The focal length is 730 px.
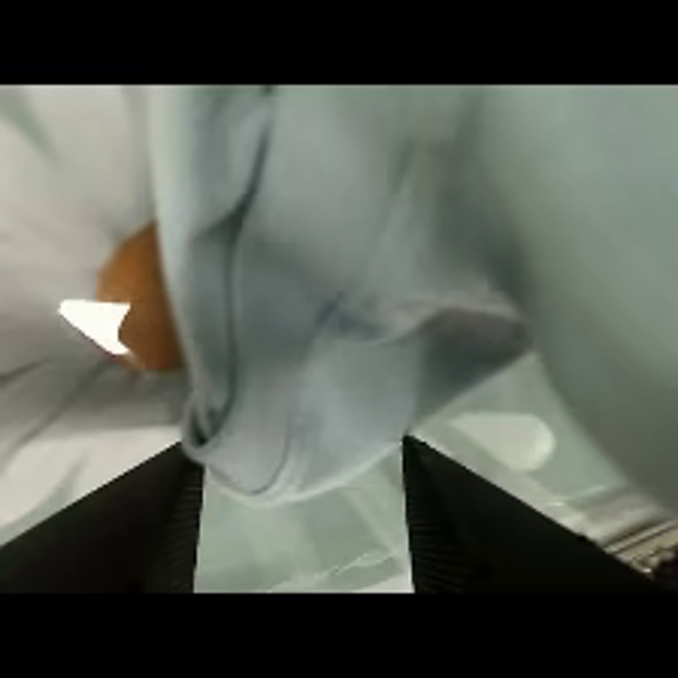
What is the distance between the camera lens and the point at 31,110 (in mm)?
115

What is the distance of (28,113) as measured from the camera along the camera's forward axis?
0.377 feet

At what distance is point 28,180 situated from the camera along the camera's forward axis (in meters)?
0.121
